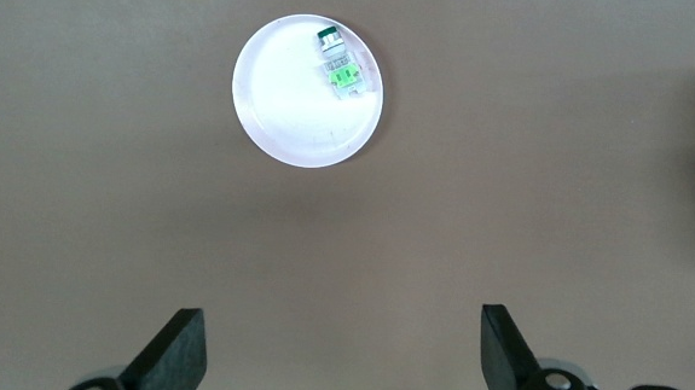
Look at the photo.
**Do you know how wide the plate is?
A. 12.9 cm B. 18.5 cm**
B

